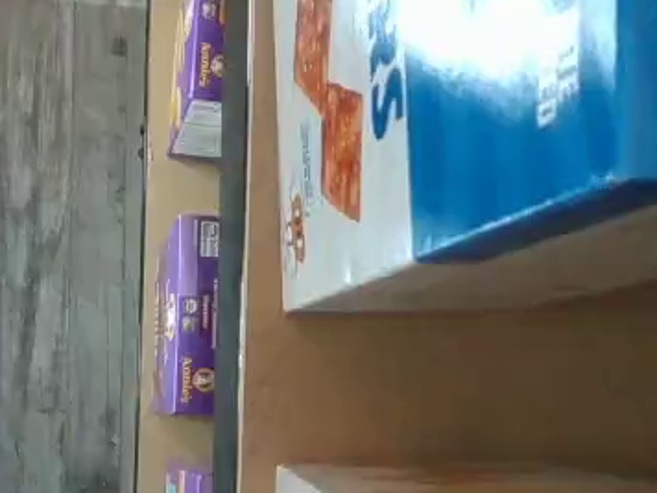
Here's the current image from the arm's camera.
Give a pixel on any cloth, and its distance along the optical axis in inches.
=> I can't spot any cloth.
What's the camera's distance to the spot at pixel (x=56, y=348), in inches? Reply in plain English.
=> The spot at pixel (x=56, y=348) has a depth from the camera of 39.5 in.
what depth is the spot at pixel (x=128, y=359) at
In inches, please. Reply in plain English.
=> The distance from the camera to the spot at pixel (x=128, y=359) is 40.0 in.
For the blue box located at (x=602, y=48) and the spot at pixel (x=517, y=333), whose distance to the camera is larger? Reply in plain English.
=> Between the blue box located at (x=602, y=48) and the spot at pixel (x=517, y=333), the more distant from the lens is the spot at pixel (x=517, y=333).
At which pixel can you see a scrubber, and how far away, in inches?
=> I can't see the scrubber here.
